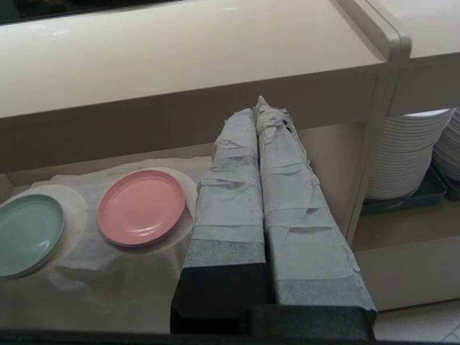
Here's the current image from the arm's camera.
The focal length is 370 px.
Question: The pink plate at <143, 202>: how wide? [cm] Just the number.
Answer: 19.0

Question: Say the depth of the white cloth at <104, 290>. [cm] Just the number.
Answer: 75.4

